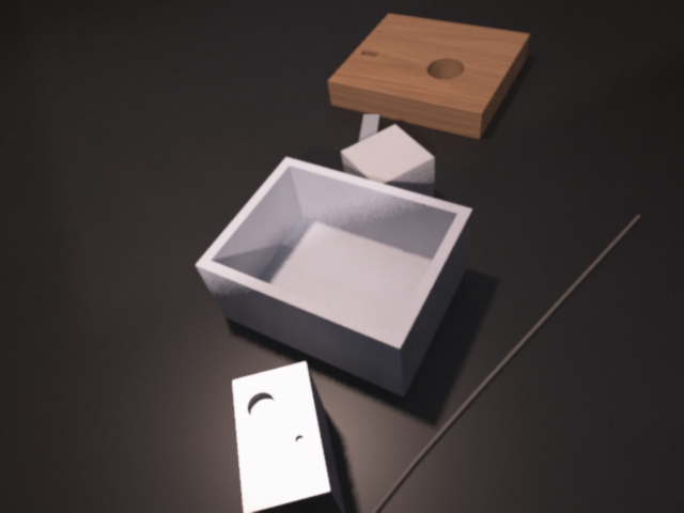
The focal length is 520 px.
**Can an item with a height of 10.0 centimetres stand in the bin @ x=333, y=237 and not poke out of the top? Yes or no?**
No.

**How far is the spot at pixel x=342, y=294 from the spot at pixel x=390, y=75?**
Roughly 29.0 centimetres.

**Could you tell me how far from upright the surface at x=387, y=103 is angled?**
Roughly 0 degrees.

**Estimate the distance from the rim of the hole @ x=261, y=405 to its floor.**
Roughly 0.7 centimetres.

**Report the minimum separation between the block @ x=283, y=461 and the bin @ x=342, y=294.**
Roughly 3.3 centimetres.

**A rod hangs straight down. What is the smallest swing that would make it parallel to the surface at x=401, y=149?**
Roughly 90 degrees.

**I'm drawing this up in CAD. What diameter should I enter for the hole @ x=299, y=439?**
Roughly 0.6 centimetres.

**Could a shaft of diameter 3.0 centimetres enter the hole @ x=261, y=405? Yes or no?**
No.

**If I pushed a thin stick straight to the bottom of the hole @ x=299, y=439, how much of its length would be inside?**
Roughly 0.4 centimetres.

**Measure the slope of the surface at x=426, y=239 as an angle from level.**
Roughly 90 degrees.

